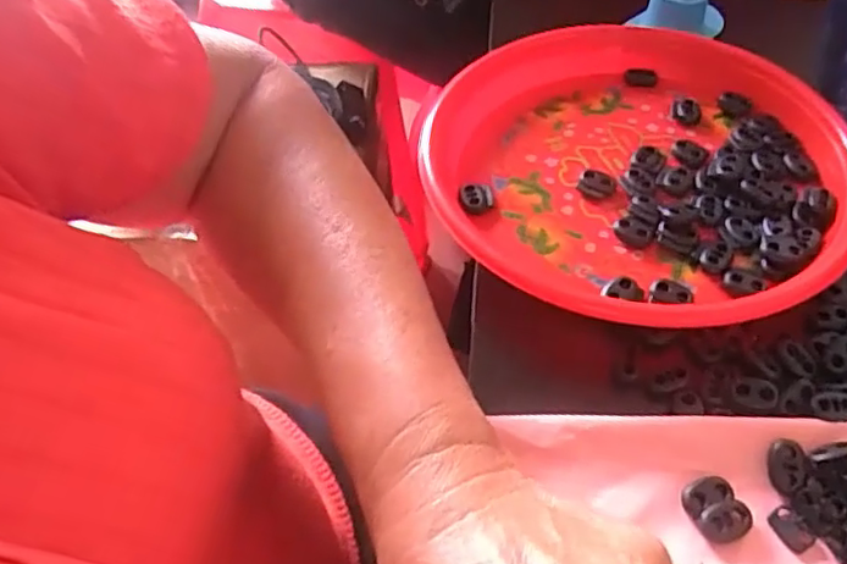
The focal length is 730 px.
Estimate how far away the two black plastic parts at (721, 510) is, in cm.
29.2
